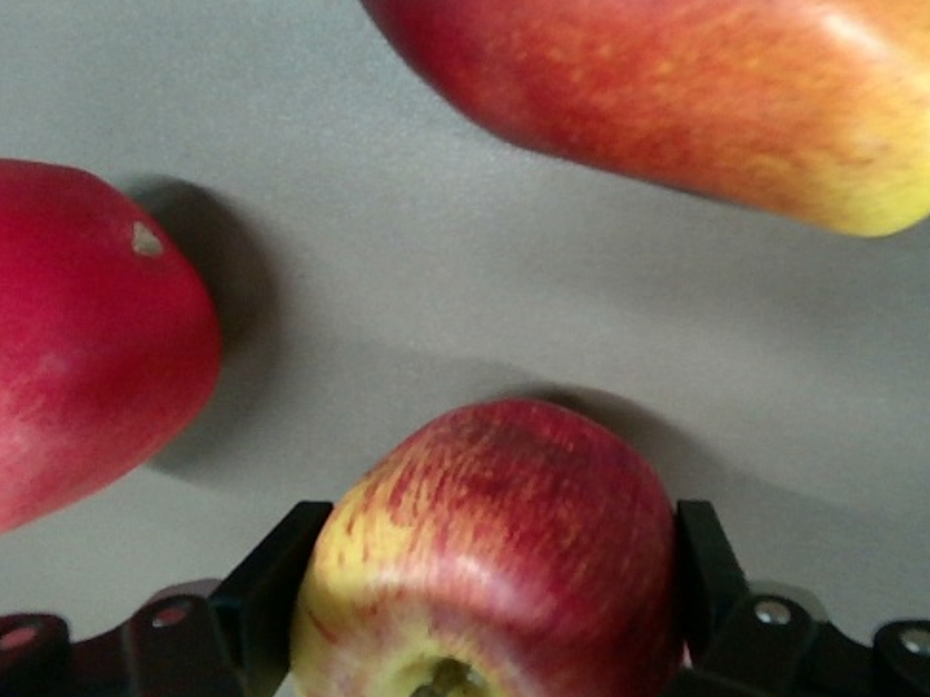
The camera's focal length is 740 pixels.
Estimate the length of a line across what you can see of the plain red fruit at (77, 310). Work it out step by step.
Physical span: about 6.9 cm
Edge pixels: (77, 170), (77, 501)
Span in the image = 501 - 170 = 331 px
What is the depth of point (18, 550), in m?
0.22
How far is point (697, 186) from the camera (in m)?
0.13
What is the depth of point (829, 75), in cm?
10.7
